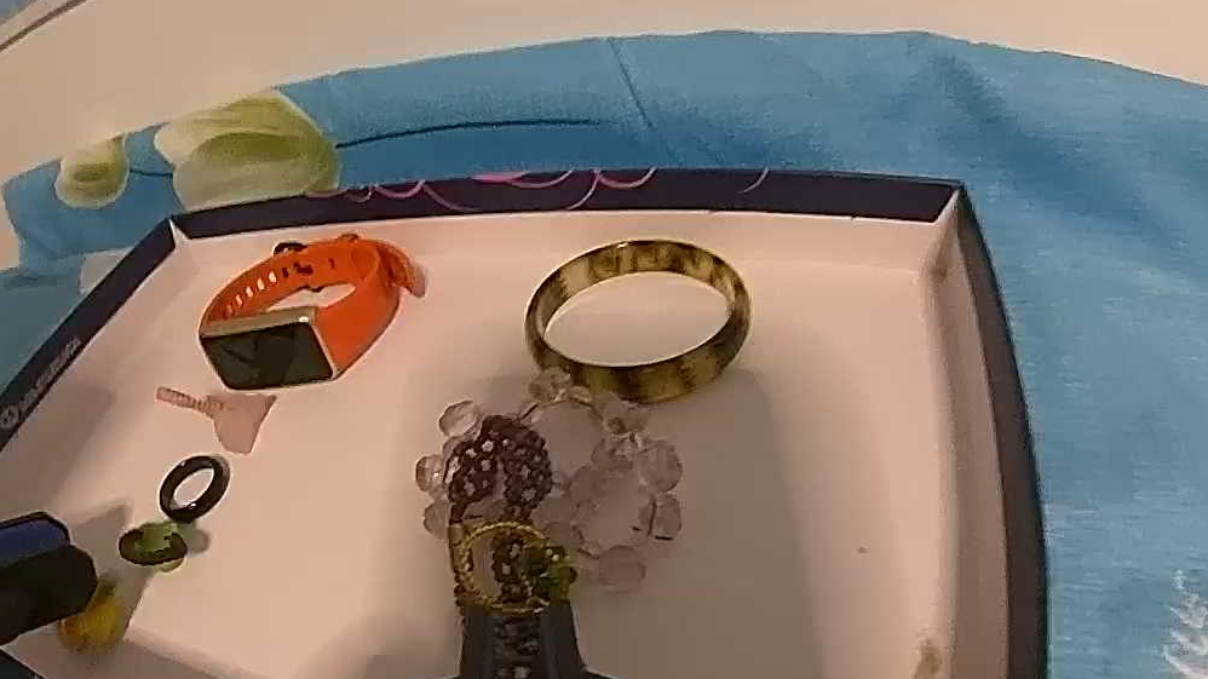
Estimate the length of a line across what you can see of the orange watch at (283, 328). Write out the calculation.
True size: about 7.0 cm
Opposite edges: (219, 376), (396, 247)
Size in pixels = sqrt((396 - 219)^2 + (376 - 247)^2) = 219 px
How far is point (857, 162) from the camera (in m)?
0.230
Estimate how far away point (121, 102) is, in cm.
36.9
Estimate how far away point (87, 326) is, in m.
0.253
